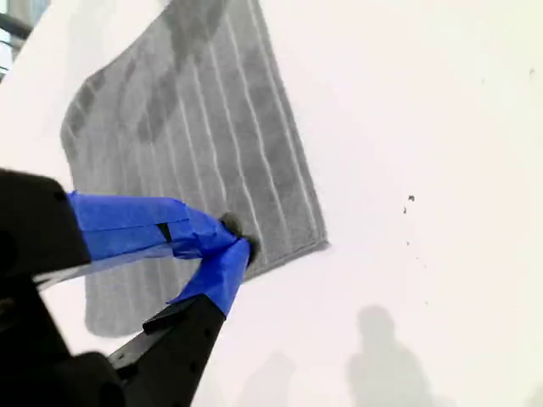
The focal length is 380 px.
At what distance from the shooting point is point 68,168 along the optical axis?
0.506 meters

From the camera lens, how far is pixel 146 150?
397mm

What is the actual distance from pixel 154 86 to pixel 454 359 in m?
0.358

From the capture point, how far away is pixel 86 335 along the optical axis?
0.429m

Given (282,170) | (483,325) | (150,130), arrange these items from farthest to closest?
(150,130) > (282,170) > (483,325)

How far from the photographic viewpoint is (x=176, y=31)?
38.3 cm

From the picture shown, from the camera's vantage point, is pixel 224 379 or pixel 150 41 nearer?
pixel 224 379

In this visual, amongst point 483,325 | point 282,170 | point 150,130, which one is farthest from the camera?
point 150,130

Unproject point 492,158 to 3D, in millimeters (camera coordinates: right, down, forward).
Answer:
(120, -24, 213)

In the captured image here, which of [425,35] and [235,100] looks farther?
[235,100]

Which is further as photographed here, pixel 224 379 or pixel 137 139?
pixel 137 139

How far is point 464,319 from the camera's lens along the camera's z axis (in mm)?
214

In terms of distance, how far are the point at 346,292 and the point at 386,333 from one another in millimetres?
35

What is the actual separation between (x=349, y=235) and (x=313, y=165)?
5.8 centimetres

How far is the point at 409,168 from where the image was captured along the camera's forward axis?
23.8 cm

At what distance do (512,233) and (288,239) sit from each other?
0.465 ft

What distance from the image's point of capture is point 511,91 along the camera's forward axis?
0.688 feet

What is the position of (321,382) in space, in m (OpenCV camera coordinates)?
(0.032, 0.120, 0.258)

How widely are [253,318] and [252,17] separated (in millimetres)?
250

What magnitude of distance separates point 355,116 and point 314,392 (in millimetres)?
189

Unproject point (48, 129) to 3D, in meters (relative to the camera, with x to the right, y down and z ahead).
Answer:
(-0.321, -0.105, 0.548)

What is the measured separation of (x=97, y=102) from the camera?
0.465 m

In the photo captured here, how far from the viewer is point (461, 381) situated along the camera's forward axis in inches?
8.34
